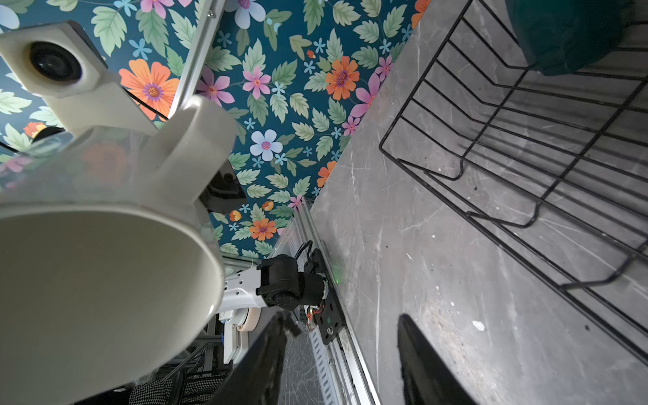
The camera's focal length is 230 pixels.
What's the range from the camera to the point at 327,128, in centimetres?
The point at 327,128 sits about 68.1 centimetres away.
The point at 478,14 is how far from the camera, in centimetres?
The depth is 38.2 centimetres.
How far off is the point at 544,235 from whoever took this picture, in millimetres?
Depth: 238 millimetres.
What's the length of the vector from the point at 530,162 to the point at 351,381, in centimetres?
Around 41.6 centimetres.
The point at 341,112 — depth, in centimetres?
Close to 66.6 centimetres.
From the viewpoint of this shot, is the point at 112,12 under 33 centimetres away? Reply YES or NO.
NO
